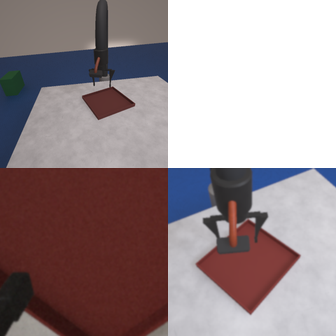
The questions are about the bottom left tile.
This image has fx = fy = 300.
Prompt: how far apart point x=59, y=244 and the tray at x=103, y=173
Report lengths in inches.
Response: 2.7

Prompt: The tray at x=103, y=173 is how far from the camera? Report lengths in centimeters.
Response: 20.7

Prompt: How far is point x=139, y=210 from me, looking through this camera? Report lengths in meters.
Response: 0.214

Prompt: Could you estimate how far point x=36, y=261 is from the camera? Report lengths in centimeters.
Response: 25.9

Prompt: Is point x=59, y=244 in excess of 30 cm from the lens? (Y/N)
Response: N

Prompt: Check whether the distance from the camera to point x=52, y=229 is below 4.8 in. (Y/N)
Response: N

